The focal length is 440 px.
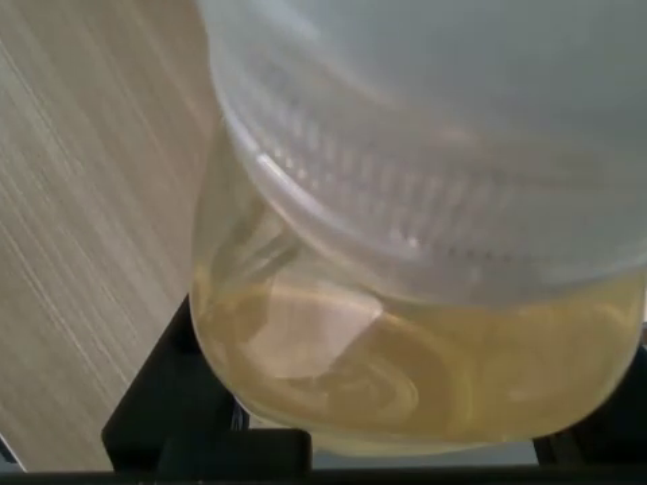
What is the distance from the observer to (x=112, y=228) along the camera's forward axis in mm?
358

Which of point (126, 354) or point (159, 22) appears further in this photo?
point (159, 22)

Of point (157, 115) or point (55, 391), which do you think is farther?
point (157, 115)

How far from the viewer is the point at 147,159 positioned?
39.2 centimetres

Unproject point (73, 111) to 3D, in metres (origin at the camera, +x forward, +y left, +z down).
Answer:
(0.366, 0.206, -0.109)

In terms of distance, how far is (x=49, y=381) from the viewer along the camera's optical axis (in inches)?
12.01

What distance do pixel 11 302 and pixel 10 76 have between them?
0.582ft

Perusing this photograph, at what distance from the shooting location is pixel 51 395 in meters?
0.303

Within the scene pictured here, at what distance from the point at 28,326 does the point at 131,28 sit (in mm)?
284

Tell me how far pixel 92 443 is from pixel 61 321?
0.089 metres

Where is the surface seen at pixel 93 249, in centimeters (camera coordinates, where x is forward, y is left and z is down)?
(34.5, 17.8, 0.6)

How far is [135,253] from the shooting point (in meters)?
0.363

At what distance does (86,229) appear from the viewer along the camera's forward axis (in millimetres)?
347

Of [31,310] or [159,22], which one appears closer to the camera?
[31,310]

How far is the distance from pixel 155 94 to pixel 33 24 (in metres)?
0.105

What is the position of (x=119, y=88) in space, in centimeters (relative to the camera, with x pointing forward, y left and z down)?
(39.5, 18.1, -13.8)

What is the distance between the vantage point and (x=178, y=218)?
393 millimetres

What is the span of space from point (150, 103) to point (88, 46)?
0.219ft

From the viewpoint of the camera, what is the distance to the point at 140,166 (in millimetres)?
387

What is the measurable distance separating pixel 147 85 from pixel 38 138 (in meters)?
0.110

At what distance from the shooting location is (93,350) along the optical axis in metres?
0.326
